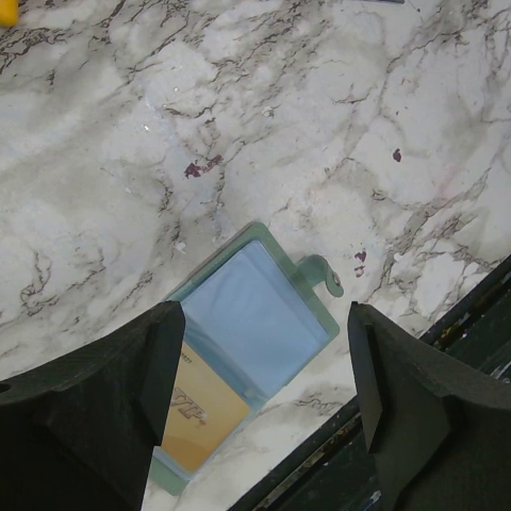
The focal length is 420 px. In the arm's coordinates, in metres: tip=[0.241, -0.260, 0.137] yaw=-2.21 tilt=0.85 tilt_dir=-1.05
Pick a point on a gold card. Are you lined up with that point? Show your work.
Gold card: at (205, 410)
Spot straight below the gripper: (192, 270)
Gap right in the image ≈ 0.004 m
Gap up in the image ≈ -0.089 m
Image right, in the arm's axes = (cos(yaw), sin(yaw)) = (cos(-2.21), sin(-2.21)) = (-0.597, -0.803)
Image up, in the arm's axes = (-sin(yaw), cos(yaw)) = (0.803, -0.597)
Move = gap right × image right + gap up × image up = 0.004 × (-0.597, -0.803) + (-0.089) × (0.803, -0.597) = (-0.074, 0.050) m
Goal = tip + move = (0.241, -0.260) + (-0.074, 0.050) = (0.167, -0.210) m
Distance to move = √((-0.074)² + 0.050²) = 0.089 m
Lined up (within 0.02 m)? 0.089 ≥ 0.02, so no
